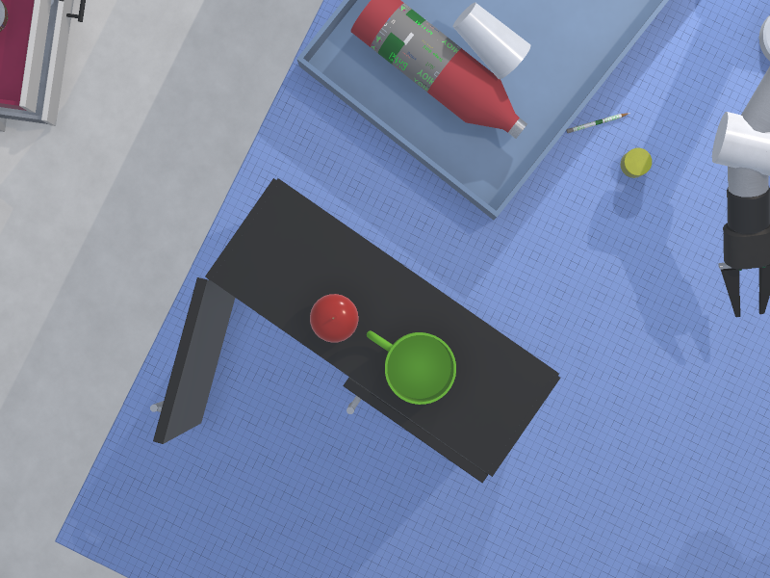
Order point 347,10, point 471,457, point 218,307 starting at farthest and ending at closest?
point 347,10 > point 218,307 > point 471,457

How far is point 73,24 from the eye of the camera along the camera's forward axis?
3.432 meters

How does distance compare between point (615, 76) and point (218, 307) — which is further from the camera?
point (615, 76)

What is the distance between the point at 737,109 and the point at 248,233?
0.898 metres

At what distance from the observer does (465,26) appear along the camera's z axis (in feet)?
7.946

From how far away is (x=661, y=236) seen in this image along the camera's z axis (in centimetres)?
253.9

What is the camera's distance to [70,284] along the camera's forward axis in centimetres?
342.0

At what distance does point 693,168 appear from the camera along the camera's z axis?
254.1 cm

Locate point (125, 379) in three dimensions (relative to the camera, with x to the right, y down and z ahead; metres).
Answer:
(-0.562, 0.195, 3.416)

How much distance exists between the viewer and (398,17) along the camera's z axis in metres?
2.458

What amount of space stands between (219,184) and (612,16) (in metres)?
1.161

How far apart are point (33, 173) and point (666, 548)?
165.2 cm

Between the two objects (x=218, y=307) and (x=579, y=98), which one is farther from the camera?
(x=579, y=98)

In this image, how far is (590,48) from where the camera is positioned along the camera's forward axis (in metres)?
2.542

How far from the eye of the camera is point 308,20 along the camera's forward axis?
343.2 cm

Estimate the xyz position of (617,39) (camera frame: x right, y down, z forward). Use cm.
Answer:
(37.5, -40.3, 254.2)

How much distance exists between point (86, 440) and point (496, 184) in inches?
51.26
